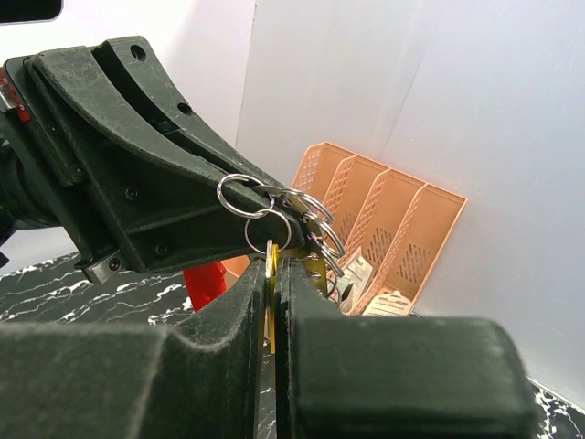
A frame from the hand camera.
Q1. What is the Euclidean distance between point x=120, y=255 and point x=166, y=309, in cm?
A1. Approximately 51.3 centimetres.

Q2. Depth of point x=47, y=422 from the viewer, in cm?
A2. Approximately 2.9 centimetres.

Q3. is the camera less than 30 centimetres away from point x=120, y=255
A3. Yes.

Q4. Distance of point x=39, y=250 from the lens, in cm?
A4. Approximately 68.8 centimetres.

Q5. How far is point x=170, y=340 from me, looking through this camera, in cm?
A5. Approximately 3.8 centimetres.

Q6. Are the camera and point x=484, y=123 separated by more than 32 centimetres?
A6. Yes.

